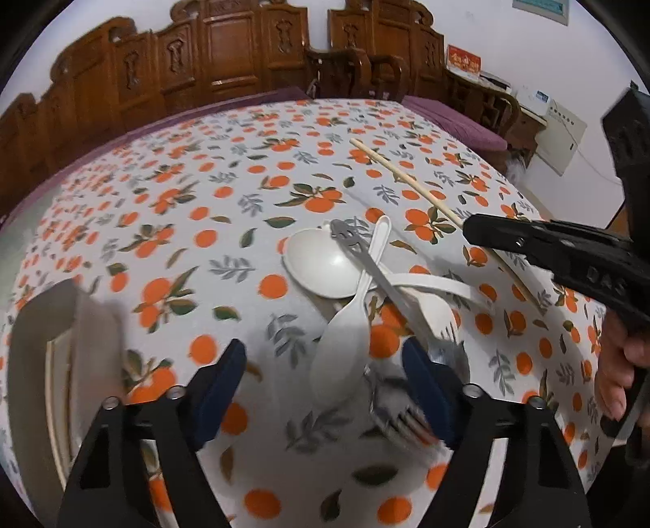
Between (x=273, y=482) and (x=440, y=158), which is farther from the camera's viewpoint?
(x=440, y=158)

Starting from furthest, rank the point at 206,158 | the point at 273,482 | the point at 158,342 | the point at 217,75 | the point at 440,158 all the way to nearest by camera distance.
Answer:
1. the point at 217,75
2. the point at 440,158
3. the point at 206,158
4. the point at 158,342
5. the point at 273,482

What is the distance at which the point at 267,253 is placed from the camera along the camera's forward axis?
0.196 metres

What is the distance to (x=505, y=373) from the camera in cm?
14.4

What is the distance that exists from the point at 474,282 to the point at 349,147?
0.245 metres

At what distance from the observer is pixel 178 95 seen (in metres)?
0.726

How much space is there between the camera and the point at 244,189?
0.808ft

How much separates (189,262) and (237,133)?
0.888 feet

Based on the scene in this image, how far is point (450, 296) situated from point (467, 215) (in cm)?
12.6

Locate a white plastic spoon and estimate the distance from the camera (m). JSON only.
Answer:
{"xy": [349, 329], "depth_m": 0.158}

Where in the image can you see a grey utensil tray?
(45, 325)

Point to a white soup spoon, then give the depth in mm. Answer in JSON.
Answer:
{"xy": [321, 260], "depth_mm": 184}

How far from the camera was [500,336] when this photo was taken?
162mm

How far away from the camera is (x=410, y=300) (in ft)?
0.549

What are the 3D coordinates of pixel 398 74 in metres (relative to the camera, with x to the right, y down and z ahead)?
(0.213, -0.578, 0.520)

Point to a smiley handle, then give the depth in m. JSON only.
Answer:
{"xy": [366, 260], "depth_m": 0.181}

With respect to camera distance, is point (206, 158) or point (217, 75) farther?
point (217, 75)

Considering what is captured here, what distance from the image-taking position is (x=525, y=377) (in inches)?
5.52

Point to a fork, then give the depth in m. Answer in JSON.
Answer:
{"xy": [402, 418], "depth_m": 0.129}

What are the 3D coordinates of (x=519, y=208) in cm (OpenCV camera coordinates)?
(28.8, -10.0, 27.7)

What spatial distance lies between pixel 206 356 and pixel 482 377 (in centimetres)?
19.2

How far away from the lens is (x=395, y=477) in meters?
0.107
